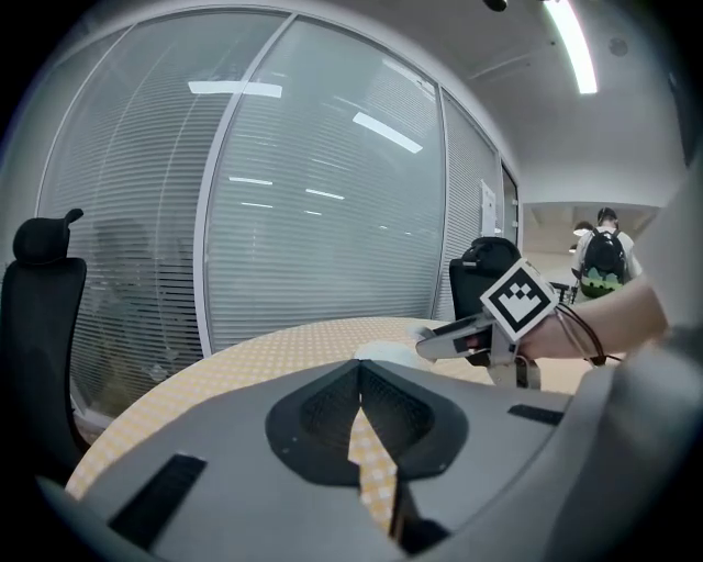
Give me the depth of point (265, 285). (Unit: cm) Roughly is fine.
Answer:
Its depth is about 51 centimetres.
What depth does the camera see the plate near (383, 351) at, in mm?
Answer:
About 349 millimetres from the camera.
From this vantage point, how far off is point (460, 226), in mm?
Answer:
The camera is 929 millimetres from point (460, 226).
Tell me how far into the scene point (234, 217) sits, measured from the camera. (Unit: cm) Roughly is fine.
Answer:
I'd say 44 centimetres.
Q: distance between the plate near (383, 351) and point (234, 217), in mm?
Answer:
Approximately 571 millimetres.
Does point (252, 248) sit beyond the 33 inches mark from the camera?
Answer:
no
